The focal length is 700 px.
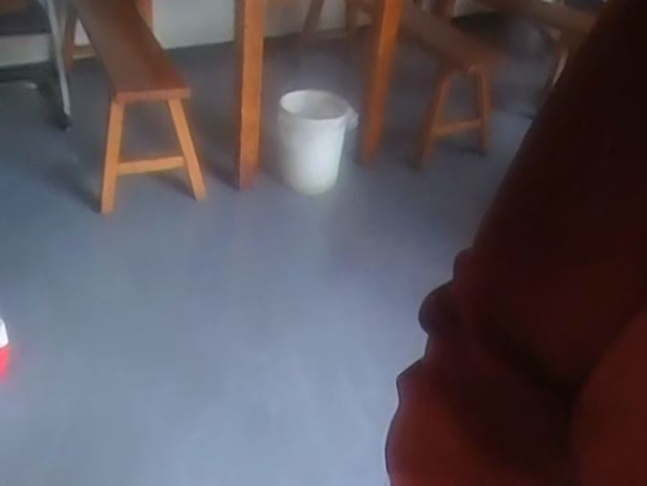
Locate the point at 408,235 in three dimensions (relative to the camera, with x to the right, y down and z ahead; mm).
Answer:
(246, -23, 2032)

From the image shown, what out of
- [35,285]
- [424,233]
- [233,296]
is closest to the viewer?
[35,285]

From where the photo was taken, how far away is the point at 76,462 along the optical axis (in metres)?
1.35

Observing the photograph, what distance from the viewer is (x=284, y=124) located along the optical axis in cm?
175.4

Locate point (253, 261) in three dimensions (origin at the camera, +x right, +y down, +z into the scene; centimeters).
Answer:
(-17.3, 4.4, 173.8)

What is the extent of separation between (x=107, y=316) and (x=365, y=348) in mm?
660

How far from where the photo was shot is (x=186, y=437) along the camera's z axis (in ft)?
4.67

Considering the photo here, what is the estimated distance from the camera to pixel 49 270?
4.927 feet

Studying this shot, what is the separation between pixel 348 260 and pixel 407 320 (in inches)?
9.20

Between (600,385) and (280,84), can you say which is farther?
(280,84)

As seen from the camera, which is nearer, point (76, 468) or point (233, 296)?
point (76, 468)

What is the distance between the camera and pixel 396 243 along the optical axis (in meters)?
2.02

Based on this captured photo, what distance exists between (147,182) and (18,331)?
47.5 cm

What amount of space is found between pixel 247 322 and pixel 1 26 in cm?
93.8

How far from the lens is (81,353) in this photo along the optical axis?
147.1 centimetres

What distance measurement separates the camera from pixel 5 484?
4.250ft

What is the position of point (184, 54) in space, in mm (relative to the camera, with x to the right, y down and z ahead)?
(-401, -540, 2028)

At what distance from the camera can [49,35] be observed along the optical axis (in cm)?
183.7

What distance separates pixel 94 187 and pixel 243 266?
1.901ft

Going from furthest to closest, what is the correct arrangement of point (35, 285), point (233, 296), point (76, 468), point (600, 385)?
point (233, 296) → point (35, 285) → point (76, 468) → point (600, 385)

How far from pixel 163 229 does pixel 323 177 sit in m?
0.47

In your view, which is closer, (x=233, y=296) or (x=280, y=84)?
(x=233, y=296)

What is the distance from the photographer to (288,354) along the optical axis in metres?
1.66
